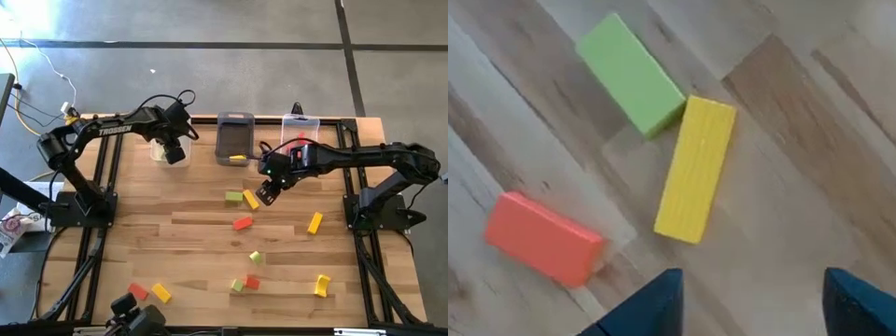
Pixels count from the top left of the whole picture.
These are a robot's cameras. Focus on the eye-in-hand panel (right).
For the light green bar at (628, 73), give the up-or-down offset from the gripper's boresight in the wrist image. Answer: 4.4 cm up.
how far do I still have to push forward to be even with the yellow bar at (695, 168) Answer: About 12.1 cm.
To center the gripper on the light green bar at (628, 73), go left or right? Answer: Left.
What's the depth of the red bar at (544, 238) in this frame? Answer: About 23.4 cm.
